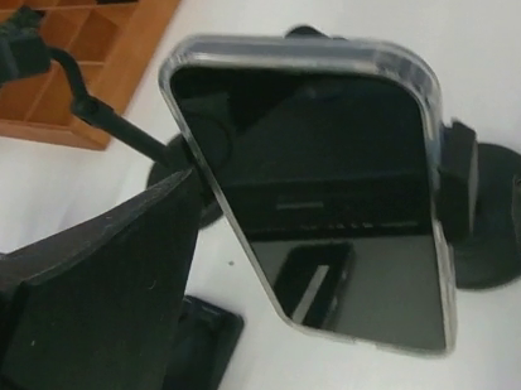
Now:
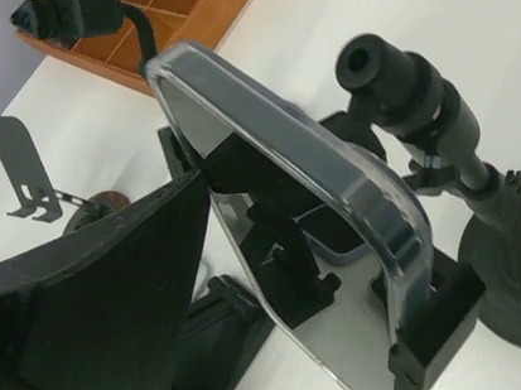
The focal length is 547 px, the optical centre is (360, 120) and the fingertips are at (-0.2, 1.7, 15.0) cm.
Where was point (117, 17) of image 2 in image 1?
[46, 58]
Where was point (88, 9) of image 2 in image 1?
[19, 52]
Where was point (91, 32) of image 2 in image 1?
[24, 73]
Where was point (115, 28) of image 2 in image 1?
[45, 69]
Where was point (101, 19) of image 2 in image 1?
[33, 60]
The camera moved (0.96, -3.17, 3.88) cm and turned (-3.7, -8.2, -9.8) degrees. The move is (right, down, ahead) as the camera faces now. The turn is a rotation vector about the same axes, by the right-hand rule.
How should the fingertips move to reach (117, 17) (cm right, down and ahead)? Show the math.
Match in image 1: (46, 58)
Lens distortion: small
Corrected for the turn = (46, 58) rotated by (3.7, 8.2, 9.8) degrees = (156, -16)
Parallax in x = 156 - 117 = 39 px
Pixels from centre = 156 - 360 = -204 px
Depth = (focal length · move right - pixels from centre · move ahead) / parallax = (547 · 0.96 - (-204) · 3.88) / 39 = (525.12 - (-791.52)) / 39 = 1316.64 / 39 = 33.8 cm
Right of the camera = (x - centre x) · depth / focal length = (117 - 360) · 33.8 / 547 = -15.0 cm
Down from the camera = (y - centre y) · depth / focal length = (17 - 120) · 33.8 / 547 = -6.4 cm
From the fingertips = (right, down, depth) - fingertips = (-15.0, -6.4, 33.8) - (-0.2, 1.7, 15.0) = (-14.8, -8.1, 18.8) cm
Between the fingers? no
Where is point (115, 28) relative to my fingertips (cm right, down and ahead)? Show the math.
Match in image 1: (45, 69)
Lens distortion: small
Corrected for the turn = (45, 69) rotated by (3.7, 8.2, 9.8) degrees = (154, -6)
Parallax in x = 154 - 115 = 39 px
Pixels from centre = 154 - 360 = -206 px
Depth = (focal length · move right - pixels from centre · move ahead) / parallax = (547 · 0.96 - (-206) · 3.88) / 39 = (525.12 - (-799.28)) / 39 = 1324.4 / 39 = 34.0 cm
Right of the camera ≈ -15.4 cm
Down from the camera ≈ -5.7 cm
From the fingertips = (right, down, depth) - fingertips = (-15.4, -5.7, 34.0) - (-0.2, 1.7, 15.0) = (-15.2, -7.4, 19.0) cm
Between the fingers? no
